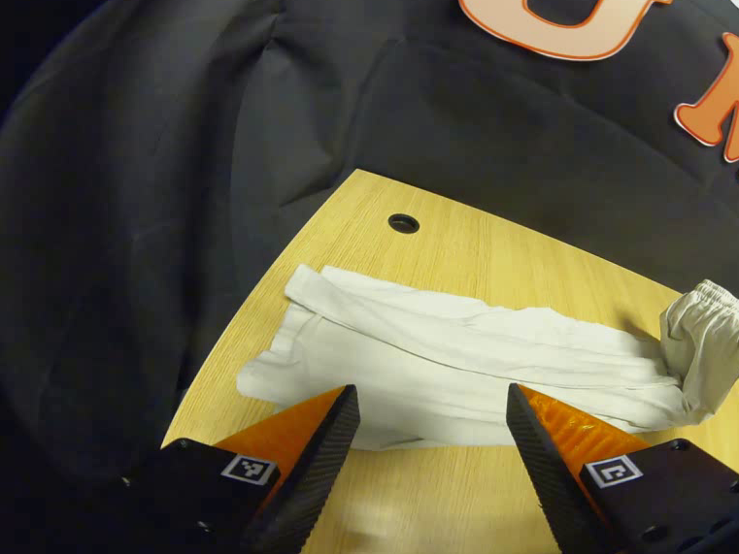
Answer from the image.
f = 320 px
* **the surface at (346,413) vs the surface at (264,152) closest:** the surface at (346,413)
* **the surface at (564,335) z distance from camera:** 40 centimeters
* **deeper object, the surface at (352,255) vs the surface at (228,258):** the surface at (228,258)
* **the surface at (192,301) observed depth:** 67 centimeters
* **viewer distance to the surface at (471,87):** 43 centimeters
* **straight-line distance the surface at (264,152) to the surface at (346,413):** 52 centimeters
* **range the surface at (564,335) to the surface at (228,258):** 67 centimeters
